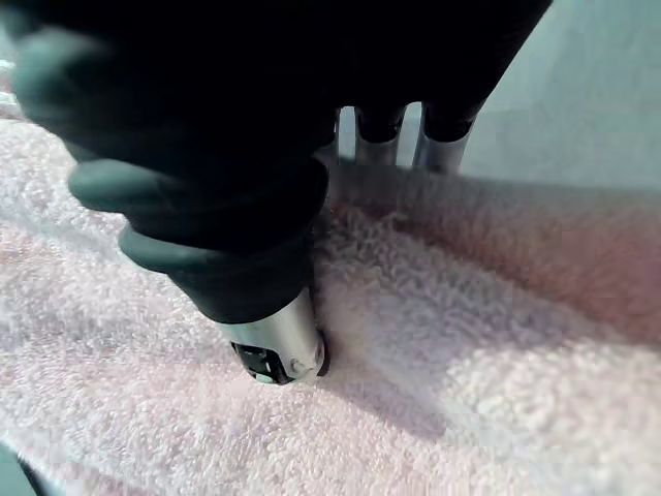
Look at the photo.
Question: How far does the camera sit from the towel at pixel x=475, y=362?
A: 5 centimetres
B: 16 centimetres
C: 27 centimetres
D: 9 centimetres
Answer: D

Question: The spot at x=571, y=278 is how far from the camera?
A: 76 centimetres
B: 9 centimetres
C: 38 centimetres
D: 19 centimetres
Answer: B

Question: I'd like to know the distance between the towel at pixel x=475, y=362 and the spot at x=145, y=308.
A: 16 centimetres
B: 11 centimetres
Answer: B

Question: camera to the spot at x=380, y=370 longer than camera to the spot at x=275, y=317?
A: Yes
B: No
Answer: A

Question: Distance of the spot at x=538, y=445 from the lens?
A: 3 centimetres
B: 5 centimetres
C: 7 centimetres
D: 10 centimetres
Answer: D

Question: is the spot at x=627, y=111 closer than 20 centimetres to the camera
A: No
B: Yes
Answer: B

